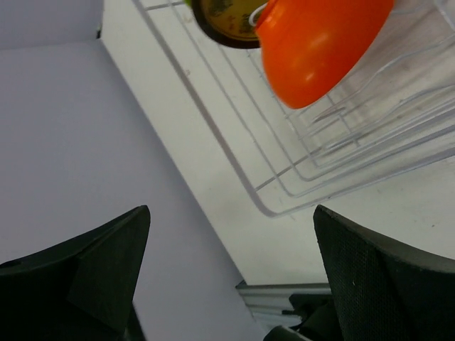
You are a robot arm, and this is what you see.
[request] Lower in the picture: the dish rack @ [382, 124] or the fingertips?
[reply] In the picture, the fingertips appear lower than the dish rack @ [382, 124].
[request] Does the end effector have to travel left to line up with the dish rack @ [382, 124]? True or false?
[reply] False
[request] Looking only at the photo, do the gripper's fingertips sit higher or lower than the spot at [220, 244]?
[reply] In the photo, the gripper's fingertips appear higher than the spot at [220, 244].
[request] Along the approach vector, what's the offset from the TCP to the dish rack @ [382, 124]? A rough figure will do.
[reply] 14 cm ahead.
